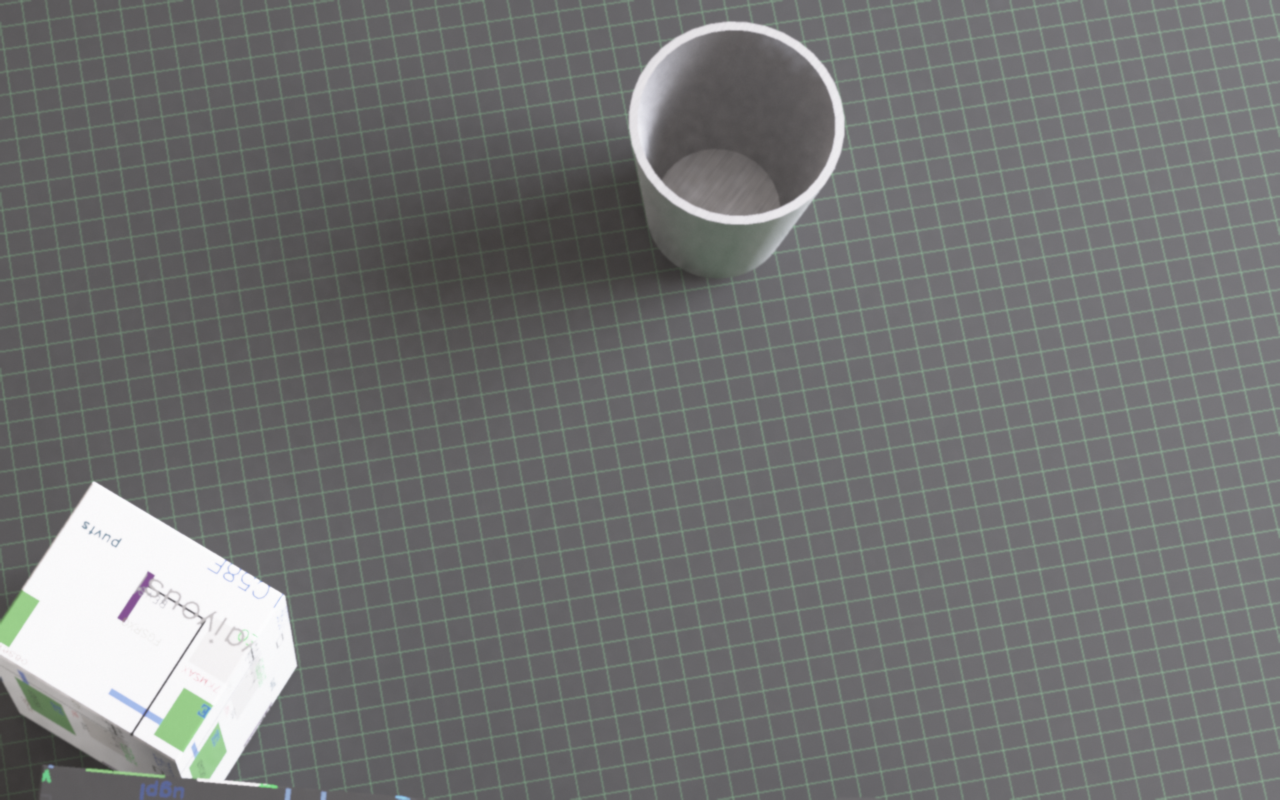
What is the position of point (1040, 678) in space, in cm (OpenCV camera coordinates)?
(14.9, 10.3, 135.5)

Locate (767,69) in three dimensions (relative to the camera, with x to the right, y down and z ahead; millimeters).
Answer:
(47, -121, 1338)

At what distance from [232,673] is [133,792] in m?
0.073

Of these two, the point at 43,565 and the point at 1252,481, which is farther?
the point at 1252,481

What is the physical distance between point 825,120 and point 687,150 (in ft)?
0.293

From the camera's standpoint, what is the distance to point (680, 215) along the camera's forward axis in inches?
51.49

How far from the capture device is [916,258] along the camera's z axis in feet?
4.587

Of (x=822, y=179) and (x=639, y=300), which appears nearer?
(x=822, y=179)

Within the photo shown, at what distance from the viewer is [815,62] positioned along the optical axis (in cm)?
131.4

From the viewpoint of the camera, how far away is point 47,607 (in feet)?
4.021

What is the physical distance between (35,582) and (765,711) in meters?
0.281

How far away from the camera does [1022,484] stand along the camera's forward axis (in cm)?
137.5

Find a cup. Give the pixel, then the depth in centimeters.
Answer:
[732,144], 139.7 centimeters

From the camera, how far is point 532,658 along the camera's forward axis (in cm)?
134.6

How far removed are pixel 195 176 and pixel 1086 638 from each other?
0.380 m

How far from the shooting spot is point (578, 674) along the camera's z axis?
1.346 m

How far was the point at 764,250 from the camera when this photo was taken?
1.359 m
